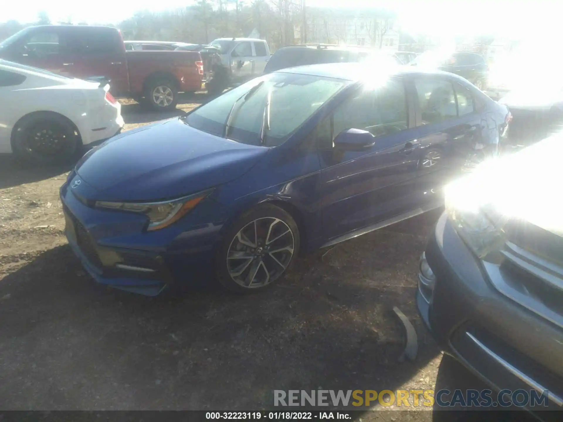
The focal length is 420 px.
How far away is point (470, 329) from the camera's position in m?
1.99

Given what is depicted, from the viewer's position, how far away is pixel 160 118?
9.62 meters

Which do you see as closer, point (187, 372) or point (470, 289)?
point (470, 289)

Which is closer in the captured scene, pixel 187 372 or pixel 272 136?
pixel 187 372

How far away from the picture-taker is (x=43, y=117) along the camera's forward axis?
18.3 feet

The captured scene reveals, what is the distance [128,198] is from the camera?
107 inches

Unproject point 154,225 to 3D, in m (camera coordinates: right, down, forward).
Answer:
(-0.80, 0.09, 2.66)

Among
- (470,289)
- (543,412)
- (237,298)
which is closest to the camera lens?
(543,412)

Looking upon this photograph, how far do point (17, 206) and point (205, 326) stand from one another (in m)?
2.99

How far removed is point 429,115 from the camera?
3.97 m

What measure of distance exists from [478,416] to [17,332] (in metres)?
2.79

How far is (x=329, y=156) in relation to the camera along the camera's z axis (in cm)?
321

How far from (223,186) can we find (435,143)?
7.21 ft

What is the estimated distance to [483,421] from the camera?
7.30 feet

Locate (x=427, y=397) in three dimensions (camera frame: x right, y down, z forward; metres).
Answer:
(0.82, 1.05, 2.36)

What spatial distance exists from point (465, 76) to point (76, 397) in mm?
17040

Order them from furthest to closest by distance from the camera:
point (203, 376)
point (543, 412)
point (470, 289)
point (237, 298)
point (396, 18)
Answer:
1. point (396, 18)
2. point (237, 298)
3. point (203, 376)
4. point (470, 289)
5. point (543, 412)

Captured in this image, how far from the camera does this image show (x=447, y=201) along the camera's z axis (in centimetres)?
265

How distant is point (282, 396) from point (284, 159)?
1559mm

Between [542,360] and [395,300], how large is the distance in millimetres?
1476

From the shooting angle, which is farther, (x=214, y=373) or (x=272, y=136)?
(x=272, y=136)

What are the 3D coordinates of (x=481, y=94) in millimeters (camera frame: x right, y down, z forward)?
(2157, -1263, 4559)

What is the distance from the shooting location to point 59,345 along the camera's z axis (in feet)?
8.52
